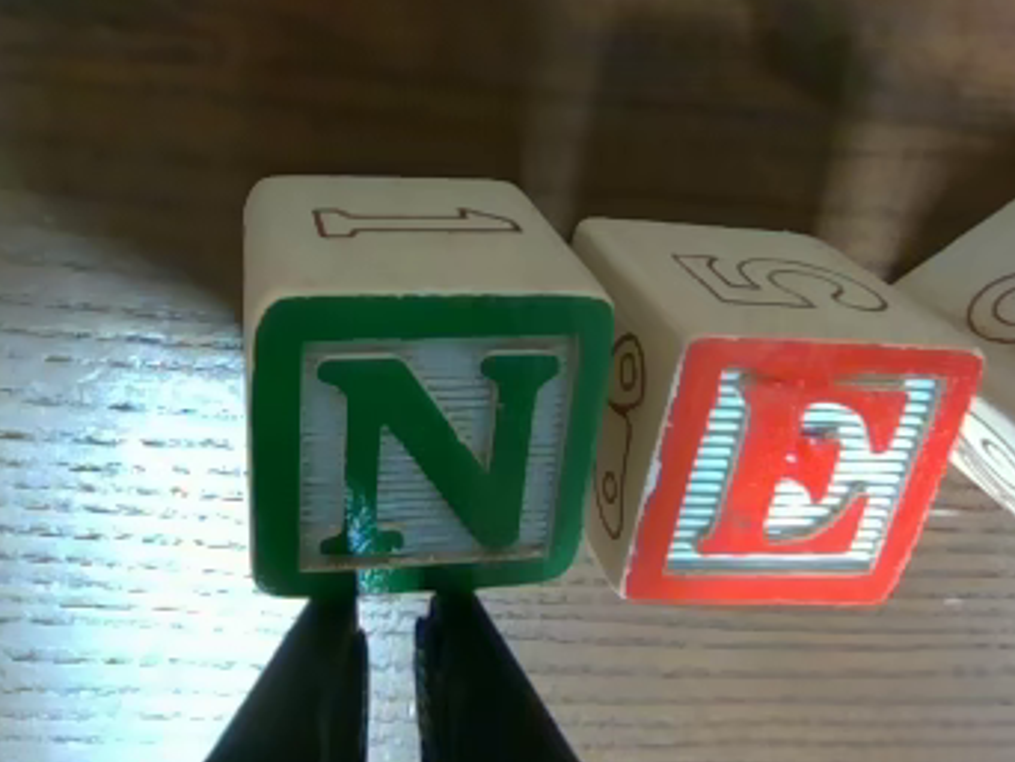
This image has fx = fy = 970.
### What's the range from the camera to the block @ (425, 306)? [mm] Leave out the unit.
77

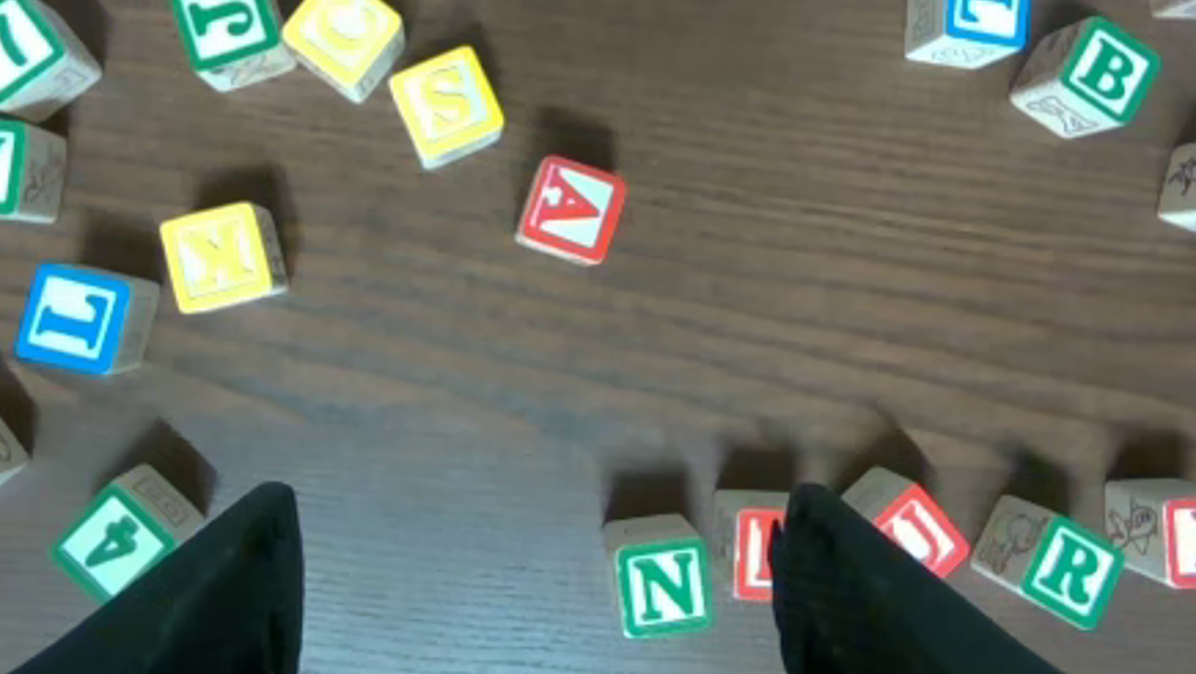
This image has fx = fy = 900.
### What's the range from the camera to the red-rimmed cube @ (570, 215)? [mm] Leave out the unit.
295

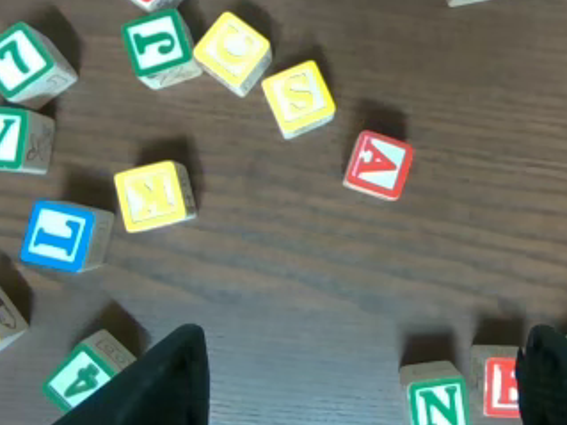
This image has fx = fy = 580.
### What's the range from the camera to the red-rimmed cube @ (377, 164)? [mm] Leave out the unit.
298

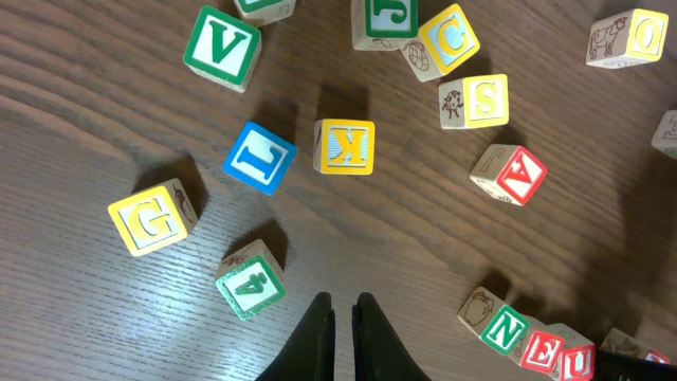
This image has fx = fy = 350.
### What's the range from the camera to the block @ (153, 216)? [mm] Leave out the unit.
174

